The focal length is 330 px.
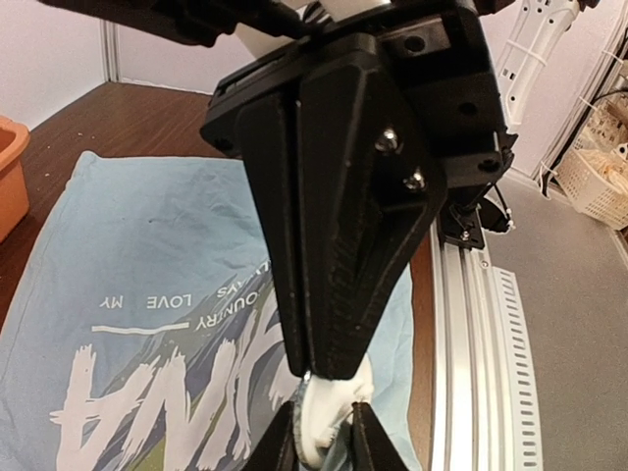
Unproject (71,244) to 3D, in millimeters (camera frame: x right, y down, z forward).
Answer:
(-273, -1, 288)

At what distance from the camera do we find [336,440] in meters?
0.08

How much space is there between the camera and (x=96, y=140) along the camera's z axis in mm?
423

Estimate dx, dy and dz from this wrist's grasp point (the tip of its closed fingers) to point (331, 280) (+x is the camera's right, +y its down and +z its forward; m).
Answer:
(0.001, -0.045, -0.017)

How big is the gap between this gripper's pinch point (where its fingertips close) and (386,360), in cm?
20.3

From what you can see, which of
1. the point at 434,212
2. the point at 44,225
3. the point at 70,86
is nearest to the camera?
the point at 434,212

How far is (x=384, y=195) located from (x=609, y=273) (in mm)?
643

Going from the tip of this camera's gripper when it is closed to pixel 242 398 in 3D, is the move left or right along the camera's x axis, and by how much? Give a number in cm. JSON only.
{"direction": "left", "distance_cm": 6.3}

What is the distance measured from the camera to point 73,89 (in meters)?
0.52

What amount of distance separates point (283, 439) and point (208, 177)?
1.269ft

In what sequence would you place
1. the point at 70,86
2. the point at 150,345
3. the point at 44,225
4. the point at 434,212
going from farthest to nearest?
the point at 70,86
the point at 44,225
the point at 150,345
the point at 434,212

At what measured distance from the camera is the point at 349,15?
3.16 inches

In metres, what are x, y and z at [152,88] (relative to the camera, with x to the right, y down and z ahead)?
(-0.351, -0.325, 0.571)

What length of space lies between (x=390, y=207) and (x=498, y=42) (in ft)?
1.81

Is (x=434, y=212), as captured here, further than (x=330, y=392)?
Yes

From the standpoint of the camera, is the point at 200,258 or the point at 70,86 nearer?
the point at 200,258

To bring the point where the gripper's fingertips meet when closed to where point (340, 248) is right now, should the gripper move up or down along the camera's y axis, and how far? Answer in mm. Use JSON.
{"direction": "up", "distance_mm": 52}

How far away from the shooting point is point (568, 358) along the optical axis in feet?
1.04

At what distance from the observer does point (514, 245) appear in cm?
44.4

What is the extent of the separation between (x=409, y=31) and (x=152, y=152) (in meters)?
0.45

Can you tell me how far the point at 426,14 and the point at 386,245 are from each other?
0.224ft

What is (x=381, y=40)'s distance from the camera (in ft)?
0.25

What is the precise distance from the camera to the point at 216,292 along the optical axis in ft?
0.96

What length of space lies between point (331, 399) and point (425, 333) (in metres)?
0.26

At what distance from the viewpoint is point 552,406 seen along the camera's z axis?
271 mm

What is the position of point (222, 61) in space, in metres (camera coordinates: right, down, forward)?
(-0.203, -0.375, 0.581)

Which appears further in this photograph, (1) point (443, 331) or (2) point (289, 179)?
(1) point (443, 331)
